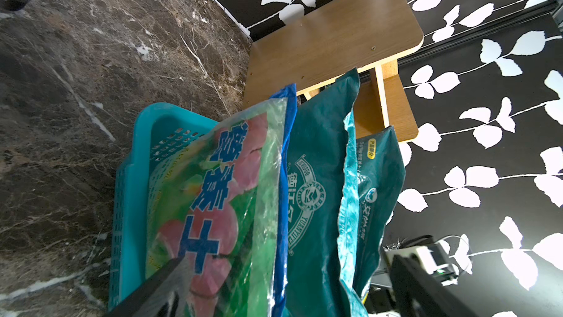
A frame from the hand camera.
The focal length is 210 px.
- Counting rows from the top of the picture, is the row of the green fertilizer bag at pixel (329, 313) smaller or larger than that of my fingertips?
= larger
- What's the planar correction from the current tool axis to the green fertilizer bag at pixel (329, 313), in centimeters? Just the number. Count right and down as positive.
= [2.3, 5.3]
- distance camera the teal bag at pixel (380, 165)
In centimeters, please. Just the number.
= 24.8
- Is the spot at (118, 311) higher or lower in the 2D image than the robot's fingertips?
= lower
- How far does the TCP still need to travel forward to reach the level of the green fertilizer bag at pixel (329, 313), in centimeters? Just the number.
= 0.8
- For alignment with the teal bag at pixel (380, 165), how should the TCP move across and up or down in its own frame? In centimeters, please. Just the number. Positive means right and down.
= [10.6, 4.0]
